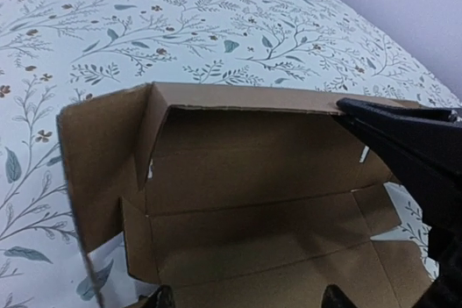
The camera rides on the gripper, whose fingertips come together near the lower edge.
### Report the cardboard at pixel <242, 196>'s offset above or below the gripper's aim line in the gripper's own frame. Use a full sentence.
For the arm to point straight at the cardboard at pixel <242, 196>, its up/down shift in the gripper's frame is 3.3 centimetres down.

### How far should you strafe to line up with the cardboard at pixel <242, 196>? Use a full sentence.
The left-right offset of the cardboard at pixel <242, 196> with respect to the end effector is 0.5 centimetres left.

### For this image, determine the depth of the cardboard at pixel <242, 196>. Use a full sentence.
The depth at the cardboard at pixel <242, 196> is 21.0 centimetres.

